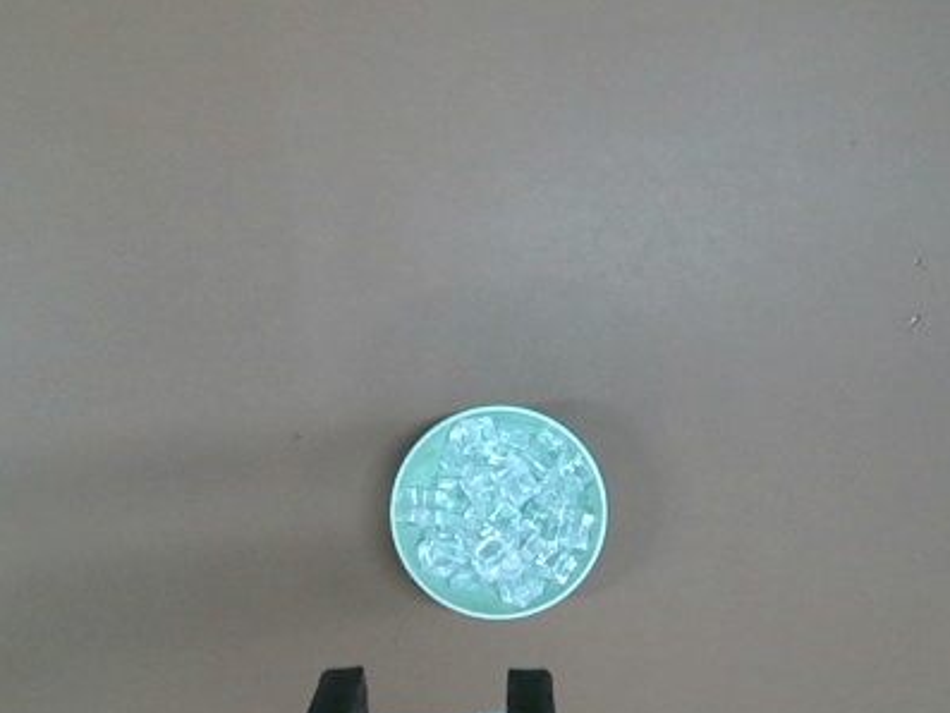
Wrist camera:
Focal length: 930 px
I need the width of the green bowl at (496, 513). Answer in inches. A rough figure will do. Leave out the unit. 5
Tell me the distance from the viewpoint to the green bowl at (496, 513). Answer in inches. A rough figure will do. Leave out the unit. 23
